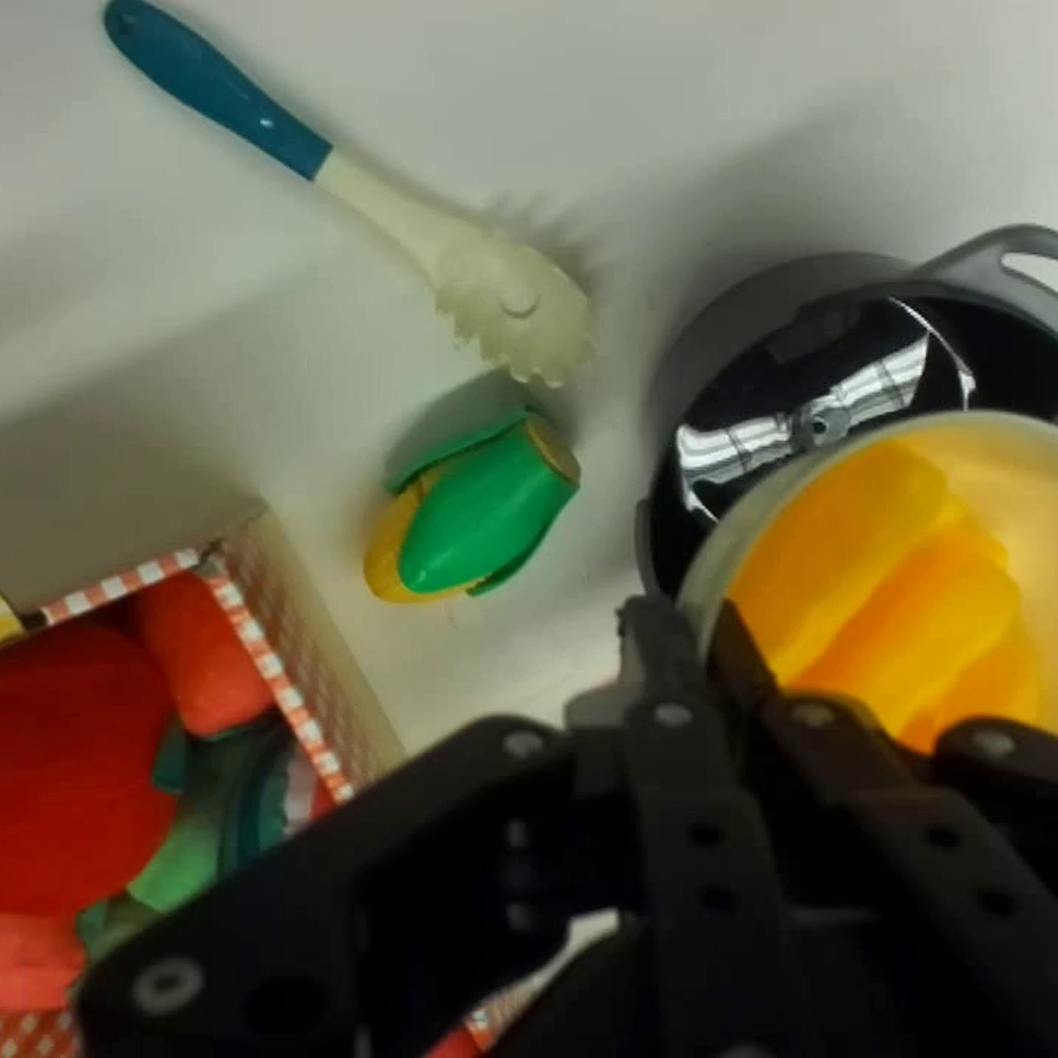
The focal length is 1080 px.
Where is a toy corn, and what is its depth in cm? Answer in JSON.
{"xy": [481, 516], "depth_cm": 32.2}
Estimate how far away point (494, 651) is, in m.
0.385
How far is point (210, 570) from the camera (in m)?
0.267
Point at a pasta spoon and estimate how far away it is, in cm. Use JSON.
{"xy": [412, 219], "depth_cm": 31.7}
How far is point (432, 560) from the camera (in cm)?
32.7
